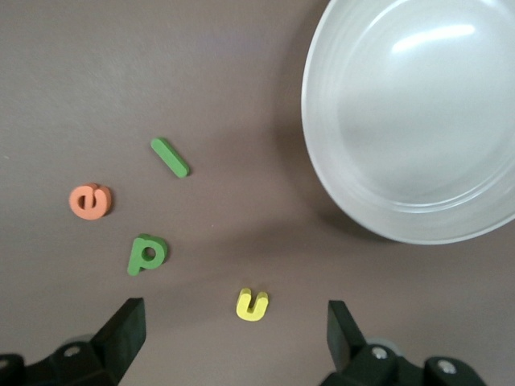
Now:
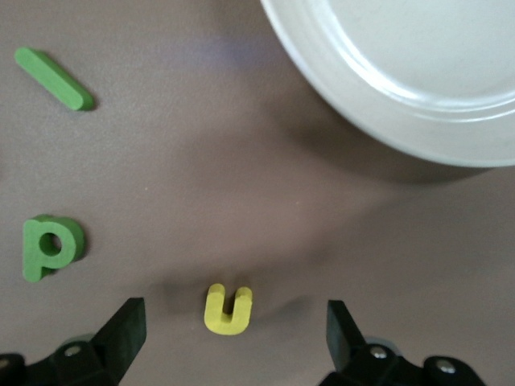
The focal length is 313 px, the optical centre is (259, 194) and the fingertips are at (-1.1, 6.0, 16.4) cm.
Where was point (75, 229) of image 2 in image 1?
[164, 246]
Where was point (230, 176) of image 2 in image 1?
[265, 223]
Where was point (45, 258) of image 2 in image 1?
[143, 262]
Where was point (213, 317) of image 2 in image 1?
[242, 308]
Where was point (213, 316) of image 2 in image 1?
[242, 308]
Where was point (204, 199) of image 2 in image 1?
[246, 235]
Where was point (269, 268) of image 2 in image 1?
[280, 281]
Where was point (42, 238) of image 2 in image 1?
[144, 250]
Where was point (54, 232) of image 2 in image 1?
[152, 247]
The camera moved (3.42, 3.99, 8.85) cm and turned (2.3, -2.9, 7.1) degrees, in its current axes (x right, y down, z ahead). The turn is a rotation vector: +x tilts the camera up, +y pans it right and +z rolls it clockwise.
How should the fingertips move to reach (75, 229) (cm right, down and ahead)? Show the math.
In image 1: (164, 246)
Lens distortion: small
Corrected for the turn = (164, 246) rotated by (-2.3, 2.9, -7.1) degrees = (188, 269)
Shift in x = 188 - 75 = 113 px
Pixels from centre = 188 - 259 = -71 px
Depth = (focal length · move right - pixels from centre · move ahead) / shift = (313 · 3.42 - (-71) · 8.85) / 113 = (1070.46 - (-628.35)) / 113 = 1698.81 / 113 = 15.0 cm
Right of the camera = (x - centre x) · depth / focal length = (75 - 259) · 15.0 / 313 = -8.8 cm
Down from the camera = (y - centre y) · depth / focal length = (229 - 194) · 15.0 / 313 = 1.7 cm
Offset = (right, down, depth) - fingertips = (-8.8, 1.7, 15.0) - (-1.1, 6.0, 16.4) = (-7.7, -4.3, -1.4) cm
Would closing now pinch that exact spot? no
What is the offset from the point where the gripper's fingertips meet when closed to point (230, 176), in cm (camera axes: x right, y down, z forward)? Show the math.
In image 1: (265, 223)
Lens distortion: small
Corrected for the turn = (265, 223) rotated by (-2.3, 2.9, -7.1) degrees = (285, 234)
Shift in y = 234 - 176 = 58 px
Pixels from centre = 234 - 194 = 40 px
Depth = (focal length · move down - pixels from centre · move ahead) / shift = (313 · 3.99 - 40 · 8.85) / 58 = (1248.87 - 354) / 58 = 894.87 / 58 = 15.4 cm
Right of the camera = (x - centre x) · depth / focal length = (230 - 259) · 15.4 / 313 = -1.4 cm
Down from the camera = (y - centre y) · depth / focal length = (176 - 194) · 15.4 / 313 = -0.9 cm
Offset = (right, down, depth) - fingertips = (-1.4, -0.9, 15.4) - (-1.1, 6.0, 16.4) = (-0.3, -6.9, -1.0) cm
Would closing now pinch that exact spot? no
